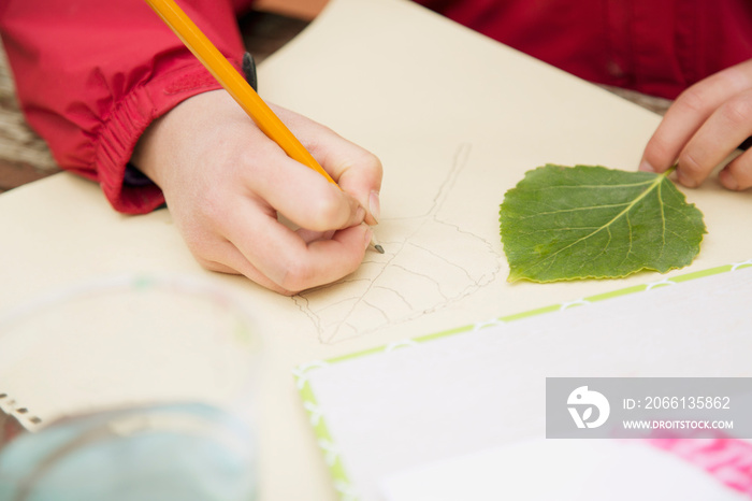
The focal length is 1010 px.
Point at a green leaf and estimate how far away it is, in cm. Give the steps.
Location: (596, 225)
Endpoints: (502, 225), (704, 225)
Apparent size = 704 − 502 = 202 px
Actual size ≈ 7.0 cm
Depth = focal length × actual size / apparent size = 1010 × 7.0 / 202 = 35.0 cm
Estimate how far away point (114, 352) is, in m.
0.235
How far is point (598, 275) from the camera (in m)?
0.329
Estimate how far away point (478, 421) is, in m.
0.274
